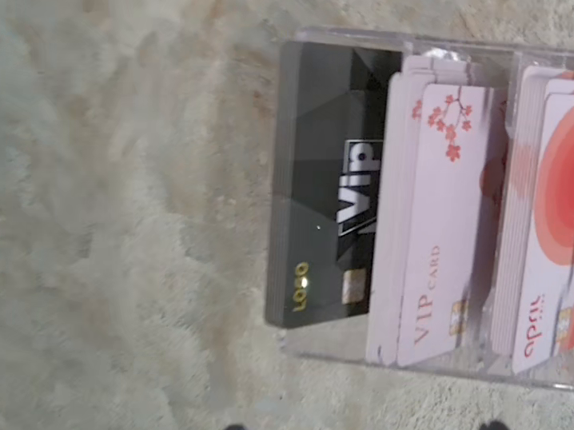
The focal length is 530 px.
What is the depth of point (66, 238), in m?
0.26
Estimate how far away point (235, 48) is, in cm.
23.1
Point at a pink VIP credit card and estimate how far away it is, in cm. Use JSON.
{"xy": [461, 115], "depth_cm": 16.4}
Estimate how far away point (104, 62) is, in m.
0.25
